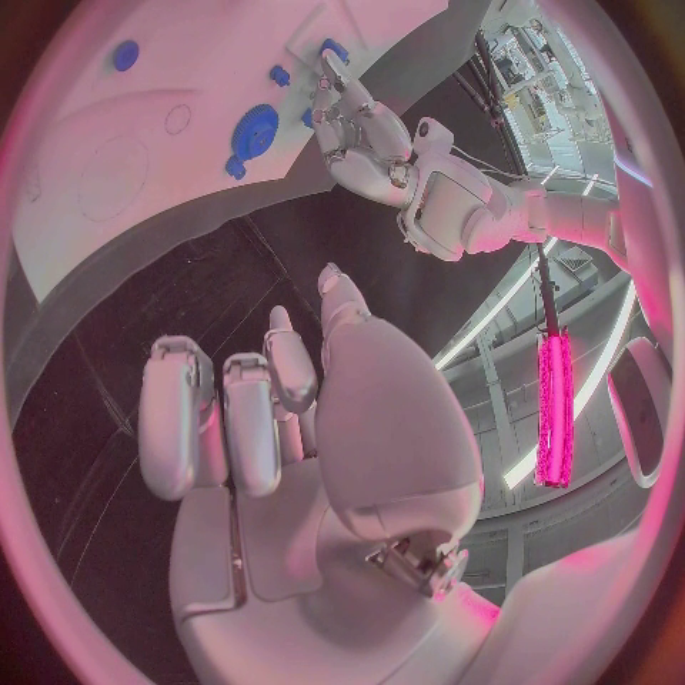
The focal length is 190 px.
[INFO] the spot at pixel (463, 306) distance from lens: 116.7 centimetres
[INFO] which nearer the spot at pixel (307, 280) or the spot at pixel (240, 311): the spot at pixel (240, 311)
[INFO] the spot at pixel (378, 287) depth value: 105.8 centimetres
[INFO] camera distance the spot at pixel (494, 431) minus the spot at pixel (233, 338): 140.9 centimetres
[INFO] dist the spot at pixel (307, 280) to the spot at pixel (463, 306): 105.4 centimetres
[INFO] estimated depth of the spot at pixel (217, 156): 15.7 centimetres
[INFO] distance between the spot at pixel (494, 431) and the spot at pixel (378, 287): 267.8 centimetres
